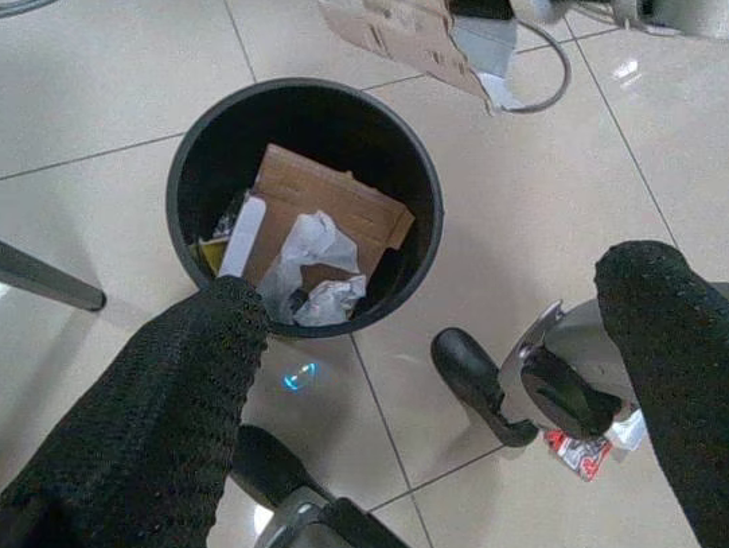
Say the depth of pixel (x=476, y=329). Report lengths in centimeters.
The estimated depth of pixel (x=476, y=329) from the camera is 75.0cm.

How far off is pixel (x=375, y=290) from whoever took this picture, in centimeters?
In this image, the depth of pixel (x=375, y=290) is roughly 61.3cm.

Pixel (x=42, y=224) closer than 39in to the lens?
Yes.

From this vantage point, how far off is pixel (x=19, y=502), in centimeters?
Pixel (x=19, y=502) is at a depth of 5.7cm.

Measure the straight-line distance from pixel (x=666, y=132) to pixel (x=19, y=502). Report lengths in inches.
A string stretched from pixel (x=666, y=132) to pixel (x=19, y=502) would measure 40.5in.

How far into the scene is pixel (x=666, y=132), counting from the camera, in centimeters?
In this image, the depth of pixel (x=666, y=132) is roughly 89.0cm.

